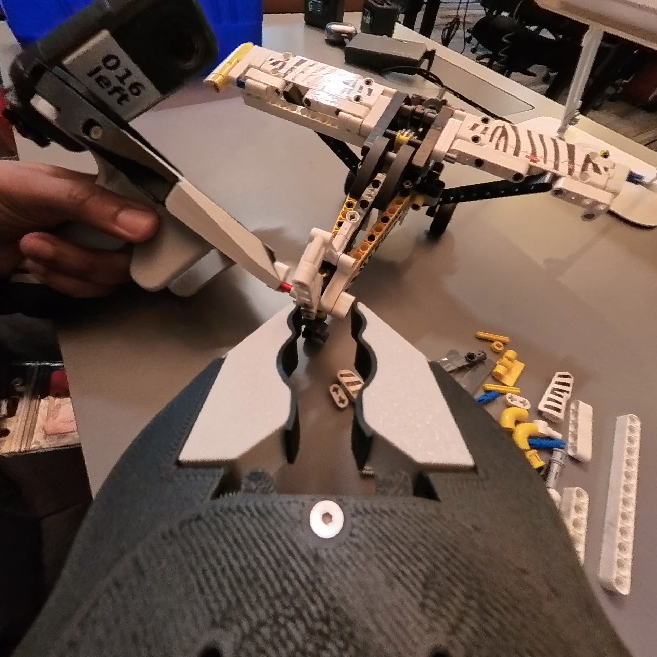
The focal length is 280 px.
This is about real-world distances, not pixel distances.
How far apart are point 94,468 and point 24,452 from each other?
12.9cm

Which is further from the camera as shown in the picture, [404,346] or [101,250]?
[101,250]

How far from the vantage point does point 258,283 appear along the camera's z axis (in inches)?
8.41

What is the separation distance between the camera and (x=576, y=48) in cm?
141.1

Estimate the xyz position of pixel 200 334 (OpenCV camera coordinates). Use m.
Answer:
(-0.086, 0.004, 0.186)

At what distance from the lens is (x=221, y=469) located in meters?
0.062

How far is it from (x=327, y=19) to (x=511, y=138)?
63.2 cm

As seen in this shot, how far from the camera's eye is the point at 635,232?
0.299m

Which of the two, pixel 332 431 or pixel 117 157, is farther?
pixel 332 431

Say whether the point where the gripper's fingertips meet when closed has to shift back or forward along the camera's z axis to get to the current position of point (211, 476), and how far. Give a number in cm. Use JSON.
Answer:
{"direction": "back", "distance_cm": 9.2}

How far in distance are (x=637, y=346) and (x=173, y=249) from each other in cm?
33.7

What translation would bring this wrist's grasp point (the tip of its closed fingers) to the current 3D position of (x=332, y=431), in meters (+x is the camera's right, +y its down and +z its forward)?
(0.002, 0.075, 0.010)

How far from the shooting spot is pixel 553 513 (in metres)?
0.054

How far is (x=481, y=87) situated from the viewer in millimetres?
483

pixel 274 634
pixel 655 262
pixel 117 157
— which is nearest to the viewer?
pixel 274 634

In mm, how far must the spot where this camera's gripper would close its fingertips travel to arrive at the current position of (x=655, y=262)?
352

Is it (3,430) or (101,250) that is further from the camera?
(3,430)

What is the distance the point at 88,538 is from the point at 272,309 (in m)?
0.160

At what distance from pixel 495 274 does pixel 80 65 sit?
31.2cm

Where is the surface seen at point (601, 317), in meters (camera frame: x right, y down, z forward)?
(0.227, -0.010, 0.230)

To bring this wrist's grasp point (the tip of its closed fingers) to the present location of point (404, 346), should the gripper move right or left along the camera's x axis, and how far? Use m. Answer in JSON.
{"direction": "right", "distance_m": 0.027}

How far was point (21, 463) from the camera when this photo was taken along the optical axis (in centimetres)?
19.9

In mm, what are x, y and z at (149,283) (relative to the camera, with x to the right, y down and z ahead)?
(-93, -23, 142)

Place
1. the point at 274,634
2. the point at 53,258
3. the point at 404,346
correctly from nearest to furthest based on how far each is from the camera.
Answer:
the point at 274,634 → the point at 404,346 → the point at 53,258

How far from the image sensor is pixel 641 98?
251.0 centimetres

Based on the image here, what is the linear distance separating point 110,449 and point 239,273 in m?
0.136

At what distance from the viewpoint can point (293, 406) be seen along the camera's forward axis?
7.6 cm
